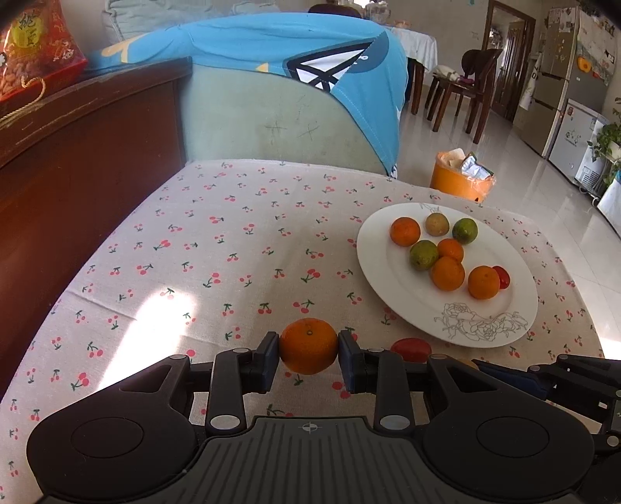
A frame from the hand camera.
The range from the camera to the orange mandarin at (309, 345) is 13.1 cm.
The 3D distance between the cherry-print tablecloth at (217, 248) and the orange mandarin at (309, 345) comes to 17.8 cm.
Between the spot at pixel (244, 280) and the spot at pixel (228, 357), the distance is 15.5 cm.
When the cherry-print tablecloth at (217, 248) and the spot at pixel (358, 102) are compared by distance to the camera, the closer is the cherry-print tablecloth at (217, 248).
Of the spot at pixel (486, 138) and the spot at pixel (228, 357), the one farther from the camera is the spot at pixel (486, 138).
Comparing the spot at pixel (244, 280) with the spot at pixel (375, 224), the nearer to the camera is the spot at pixel (244, 280).
